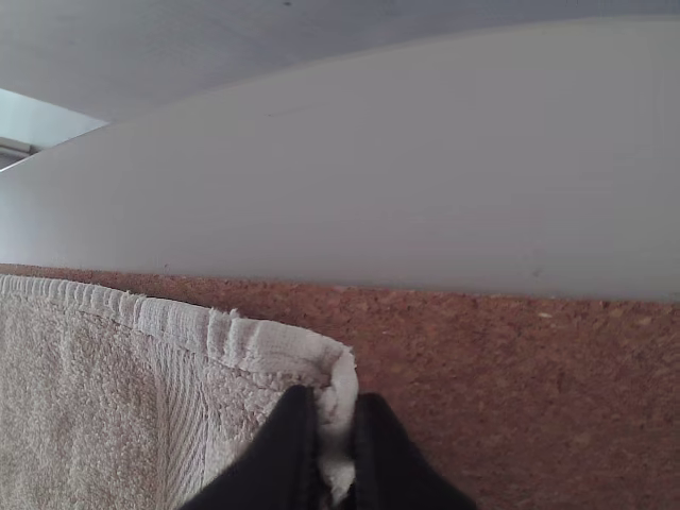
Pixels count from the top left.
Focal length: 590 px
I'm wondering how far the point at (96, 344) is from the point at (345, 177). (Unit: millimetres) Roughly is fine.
A straight line from the point at (345, 177) to the point at (96, 344) would be 96 millimeters long.
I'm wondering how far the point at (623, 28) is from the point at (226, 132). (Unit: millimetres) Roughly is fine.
A straight line from the point at (226, 132) to the point at (623, 28) would be 105 millimeters long.
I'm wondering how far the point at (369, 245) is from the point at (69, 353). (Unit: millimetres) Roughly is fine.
A straight line from the point at (69, 353) to the point at (369, 245) would be 115 millimeters long.
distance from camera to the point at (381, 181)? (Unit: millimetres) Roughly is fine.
The camera depth at the point at (381, 181) is 122 millimeters.
